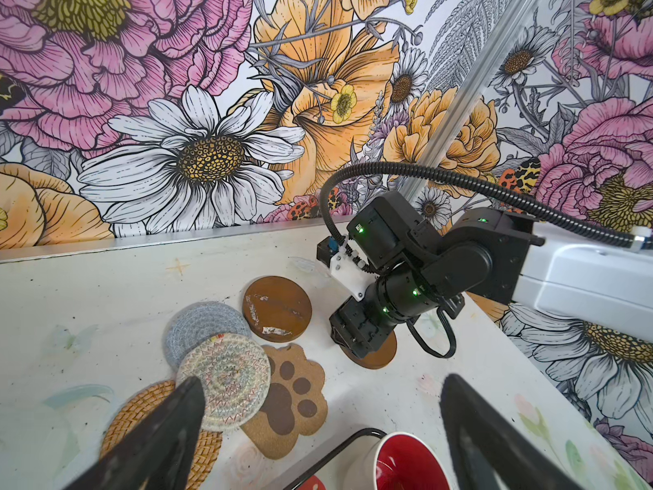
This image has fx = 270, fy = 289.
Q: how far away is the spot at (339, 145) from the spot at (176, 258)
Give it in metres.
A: 0.37
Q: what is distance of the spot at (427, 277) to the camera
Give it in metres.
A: 0.27
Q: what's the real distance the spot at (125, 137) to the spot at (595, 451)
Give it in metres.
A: 0.86
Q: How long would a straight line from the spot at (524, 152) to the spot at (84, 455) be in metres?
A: 0.83
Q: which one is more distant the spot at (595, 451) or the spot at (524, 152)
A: spot at (524, 152)
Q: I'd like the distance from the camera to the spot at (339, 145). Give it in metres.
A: 0.57
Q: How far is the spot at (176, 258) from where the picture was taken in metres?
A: 0.44
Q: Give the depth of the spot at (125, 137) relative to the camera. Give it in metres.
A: 0.36
